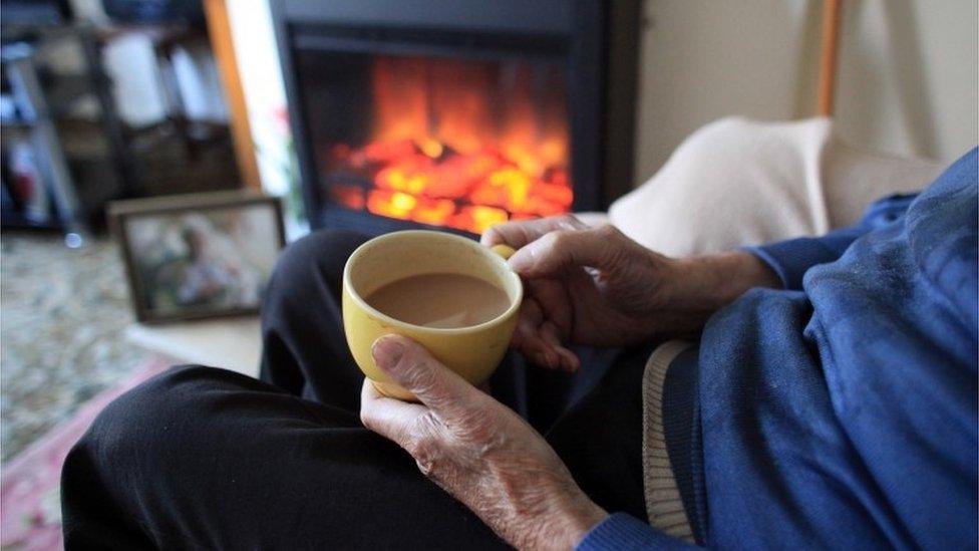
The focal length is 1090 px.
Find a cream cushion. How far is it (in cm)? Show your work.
Pixel: (758, 187)
Endpoints: (608, 214), (936, 163)
Apparent size = √((936 - 608)² + (214 - 163)²) = 332 px
Real size ≈ 26.7 cm
Depth = focal length · real size / apparent size = 1090 · 26.7 / 332 = 87.7 cm
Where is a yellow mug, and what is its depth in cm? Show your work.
Pixel: (427, 260)
Endpoints: (343, 288), (516, 316)
Apparent size = √((516 - 343)² + (316 - 288)²) = 175 px
Real size ≈ 9.9 cm
Depth = focal length · real size / apparent size = 1090 · 9.9 / 175 = 61.7 cm
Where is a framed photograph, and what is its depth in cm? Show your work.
Pixel: (198, 252)
Endpoints: (123, 260), (284, 242)
Apparent size = √((284 - 123)² + (260 - 242)²) = 162 px
Real size ≈ 18.8 cm
Depth = focal length · real size / apparent size = 1090 · 18.8 / 162 = 126.5 cm
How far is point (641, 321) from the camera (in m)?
0.746
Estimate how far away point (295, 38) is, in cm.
134.8
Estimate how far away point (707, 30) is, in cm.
118.0
